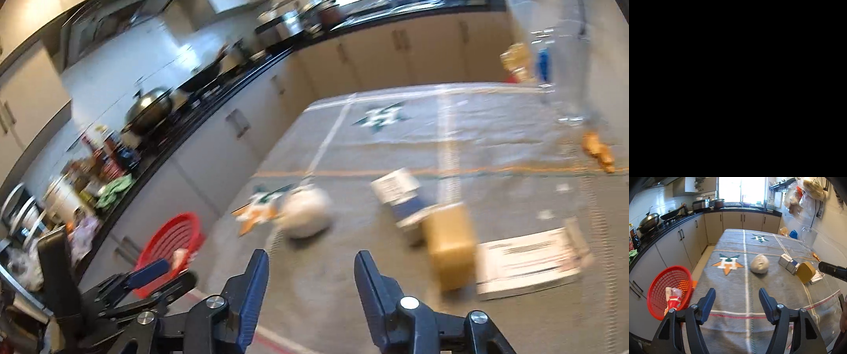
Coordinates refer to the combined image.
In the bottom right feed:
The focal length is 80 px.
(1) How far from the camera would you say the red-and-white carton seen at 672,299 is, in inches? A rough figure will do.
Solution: Around 8 in.
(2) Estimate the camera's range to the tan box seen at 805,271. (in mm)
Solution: Around 211 mm.
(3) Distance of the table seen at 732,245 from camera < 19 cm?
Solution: No.
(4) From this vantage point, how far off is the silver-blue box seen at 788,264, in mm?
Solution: Around 258 mm.
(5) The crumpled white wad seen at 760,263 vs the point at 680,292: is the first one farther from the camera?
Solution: No.
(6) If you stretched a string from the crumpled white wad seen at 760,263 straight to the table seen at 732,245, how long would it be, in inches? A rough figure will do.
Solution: Around 8 in.
